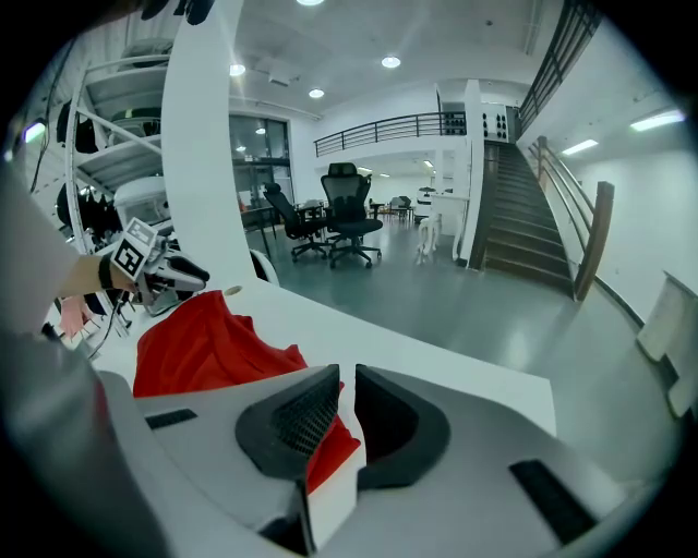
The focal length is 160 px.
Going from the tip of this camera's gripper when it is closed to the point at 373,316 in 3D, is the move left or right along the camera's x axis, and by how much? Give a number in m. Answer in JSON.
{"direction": "right", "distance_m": 0.187}

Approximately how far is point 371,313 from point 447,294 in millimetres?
689

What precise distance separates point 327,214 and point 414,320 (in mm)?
1337

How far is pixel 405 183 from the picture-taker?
4.942 m

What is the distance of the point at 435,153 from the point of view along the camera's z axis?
385.5cm

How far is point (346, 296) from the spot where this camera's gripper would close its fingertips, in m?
1.236

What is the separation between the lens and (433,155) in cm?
406.9

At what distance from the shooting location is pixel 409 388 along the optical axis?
2.80 inches

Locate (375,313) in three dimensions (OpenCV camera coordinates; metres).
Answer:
(0.200, 0.198, 1.143)

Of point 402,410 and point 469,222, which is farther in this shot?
point 469,222

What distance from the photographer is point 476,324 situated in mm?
935

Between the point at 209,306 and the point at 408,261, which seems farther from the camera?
the point at 408,261

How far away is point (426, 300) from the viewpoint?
122.0 centimetres

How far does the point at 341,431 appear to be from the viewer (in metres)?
0.129

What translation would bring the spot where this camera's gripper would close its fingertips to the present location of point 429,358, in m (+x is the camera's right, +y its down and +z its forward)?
(0.127, 0.053, 0.109)

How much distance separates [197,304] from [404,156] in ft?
21.074

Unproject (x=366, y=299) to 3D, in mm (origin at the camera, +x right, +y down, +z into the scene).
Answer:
(154, 110, 1289)

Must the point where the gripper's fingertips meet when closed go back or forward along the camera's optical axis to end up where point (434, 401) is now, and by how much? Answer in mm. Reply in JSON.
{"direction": "back", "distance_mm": 48}

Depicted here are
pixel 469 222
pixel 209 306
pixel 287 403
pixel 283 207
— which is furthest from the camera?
pixel 283 207

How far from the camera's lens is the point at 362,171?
17.574ft

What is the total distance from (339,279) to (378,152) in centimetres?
547.5

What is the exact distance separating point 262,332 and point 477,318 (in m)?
1.289

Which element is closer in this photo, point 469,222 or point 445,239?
point 469,222

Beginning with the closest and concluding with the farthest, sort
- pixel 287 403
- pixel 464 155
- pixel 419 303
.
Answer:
1. pixel 287 403
2. pixel 419 303
3. pixel 464 155

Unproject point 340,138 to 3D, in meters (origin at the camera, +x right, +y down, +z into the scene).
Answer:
(-0.240, -5.371, 4.864)

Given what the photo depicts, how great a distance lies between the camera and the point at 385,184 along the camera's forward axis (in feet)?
17.131

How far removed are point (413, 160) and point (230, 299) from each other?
6.333 meters
